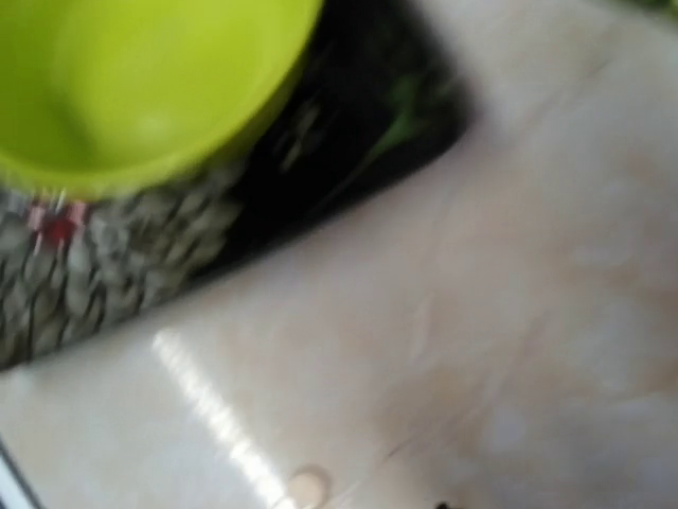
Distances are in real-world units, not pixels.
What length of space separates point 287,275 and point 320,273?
0.01m

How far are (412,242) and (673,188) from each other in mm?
92

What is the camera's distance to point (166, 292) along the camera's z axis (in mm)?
158

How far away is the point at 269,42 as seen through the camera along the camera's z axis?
0.16 meters

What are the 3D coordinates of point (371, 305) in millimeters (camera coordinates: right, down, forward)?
(12, 16, 168)

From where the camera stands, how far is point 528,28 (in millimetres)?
176

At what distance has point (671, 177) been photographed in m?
0.17

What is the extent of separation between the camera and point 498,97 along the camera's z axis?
0.17 metres

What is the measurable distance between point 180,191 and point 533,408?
131 mm

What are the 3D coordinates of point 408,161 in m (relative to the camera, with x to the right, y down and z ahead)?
(0.022, -0.027, 0.155)

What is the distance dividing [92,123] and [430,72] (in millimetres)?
109

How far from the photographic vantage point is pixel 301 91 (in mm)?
164

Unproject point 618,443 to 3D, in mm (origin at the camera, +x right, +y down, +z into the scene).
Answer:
(91, 60, 156)

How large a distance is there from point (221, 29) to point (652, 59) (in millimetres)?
151

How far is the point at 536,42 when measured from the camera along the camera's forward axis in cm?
17.5

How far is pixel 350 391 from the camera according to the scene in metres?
0.17

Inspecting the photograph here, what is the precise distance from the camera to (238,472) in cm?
16.5

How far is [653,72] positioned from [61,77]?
0.21 m
